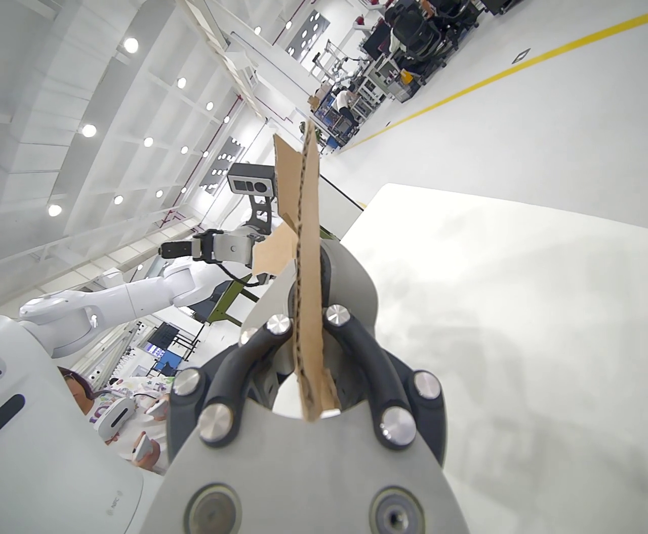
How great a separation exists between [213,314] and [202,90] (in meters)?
6.747

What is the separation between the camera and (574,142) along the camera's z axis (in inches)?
35.09

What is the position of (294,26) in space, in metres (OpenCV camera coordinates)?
(-0.596, -5.724, 5.742)

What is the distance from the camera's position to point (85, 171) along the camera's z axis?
429.7cm

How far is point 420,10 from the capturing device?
2447mm

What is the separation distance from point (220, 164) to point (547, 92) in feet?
24.118

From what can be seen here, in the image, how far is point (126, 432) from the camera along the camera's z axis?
0.760 meters

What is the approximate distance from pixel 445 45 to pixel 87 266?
25.191ft

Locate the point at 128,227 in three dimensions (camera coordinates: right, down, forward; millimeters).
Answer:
(-4909, -689, 6011)

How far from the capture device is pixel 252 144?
22.474ft

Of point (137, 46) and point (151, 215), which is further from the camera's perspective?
point (151, 215)

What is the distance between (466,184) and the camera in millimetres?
1339

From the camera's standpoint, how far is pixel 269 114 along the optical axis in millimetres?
6537

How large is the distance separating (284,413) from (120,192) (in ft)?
22.781

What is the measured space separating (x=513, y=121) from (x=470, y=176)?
1.266ft

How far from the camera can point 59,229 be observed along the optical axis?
4.444 m

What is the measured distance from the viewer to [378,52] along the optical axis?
9.923ft

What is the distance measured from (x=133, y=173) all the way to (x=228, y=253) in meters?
6.860

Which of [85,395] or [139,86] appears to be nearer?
[85,395]

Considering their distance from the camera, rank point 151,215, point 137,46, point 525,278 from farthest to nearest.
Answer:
point 151,215
point 137,46
point 525,278

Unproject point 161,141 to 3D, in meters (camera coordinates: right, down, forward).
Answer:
(-3.788, -2.710, 5.632)

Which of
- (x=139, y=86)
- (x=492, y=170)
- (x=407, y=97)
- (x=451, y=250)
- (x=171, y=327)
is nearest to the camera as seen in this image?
(x=451, y=250)
